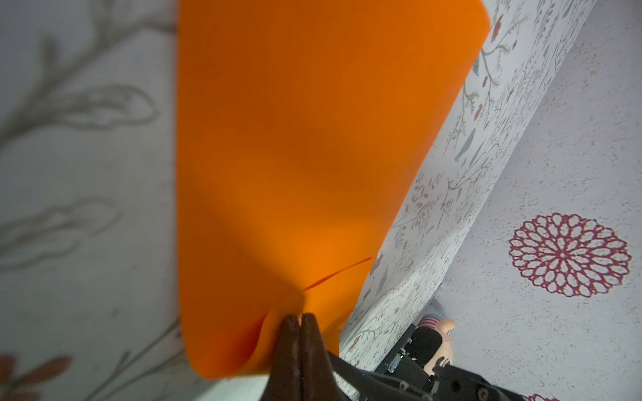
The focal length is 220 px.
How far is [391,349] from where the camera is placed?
1.431 ft

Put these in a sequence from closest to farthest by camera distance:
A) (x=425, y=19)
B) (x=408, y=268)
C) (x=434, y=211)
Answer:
(x=425, y=19), (x=434, y=211), (x=408, y=268)

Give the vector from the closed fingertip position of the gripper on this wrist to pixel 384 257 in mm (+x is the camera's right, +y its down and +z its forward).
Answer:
(57, -13, 59)

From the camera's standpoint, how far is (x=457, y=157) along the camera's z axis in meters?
0.18

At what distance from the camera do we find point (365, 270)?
0.13m

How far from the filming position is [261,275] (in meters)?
0.07

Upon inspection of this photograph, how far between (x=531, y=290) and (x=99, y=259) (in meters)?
0.79

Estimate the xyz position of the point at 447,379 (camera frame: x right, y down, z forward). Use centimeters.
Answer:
(9.5, 11.0, 14.6)

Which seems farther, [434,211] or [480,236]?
[480,236]

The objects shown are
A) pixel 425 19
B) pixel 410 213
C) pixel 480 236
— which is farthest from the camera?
pixel 480 236

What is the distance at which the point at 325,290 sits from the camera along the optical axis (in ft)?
0.34

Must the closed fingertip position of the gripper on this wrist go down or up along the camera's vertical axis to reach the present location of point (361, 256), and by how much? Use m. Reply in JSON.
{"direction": "up", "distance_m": 0.022}

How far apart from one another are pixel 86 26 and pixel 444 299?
2.755ft

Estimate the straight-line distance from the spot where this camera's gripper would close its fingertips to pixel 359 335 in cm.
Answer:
13.4

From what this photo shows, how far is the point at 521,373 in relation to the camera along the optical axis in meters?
0.56

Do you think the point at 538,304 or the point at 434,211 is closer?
the point at 434,211

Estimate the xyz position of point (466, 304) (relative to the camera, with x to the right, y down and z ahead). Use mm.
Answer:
(466, 279, 629)

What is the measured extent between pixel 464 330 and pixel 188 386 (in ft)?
2.68

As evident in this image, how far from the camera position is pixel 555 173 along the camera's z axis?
48.7cm

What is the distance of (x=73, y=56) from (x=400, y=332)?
537 mm

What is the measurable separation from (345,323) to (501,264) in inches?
24.95

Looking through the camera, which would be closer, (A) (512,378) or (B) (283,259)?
(B) (283,259)

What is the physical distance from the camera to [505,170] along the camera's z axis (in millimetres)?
543

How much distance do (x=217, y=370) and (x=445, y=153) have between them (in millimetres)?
168

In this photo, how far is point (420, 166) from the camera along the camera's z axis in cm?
12.7

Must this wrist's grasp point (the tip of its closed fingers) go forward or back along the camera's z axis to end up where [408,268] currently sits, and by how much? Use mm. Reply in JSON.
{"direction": "forward", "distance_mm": 131}

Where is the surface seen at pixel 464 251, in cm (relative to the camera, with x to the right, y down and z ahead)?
(45.1, 13.6, 61.8)
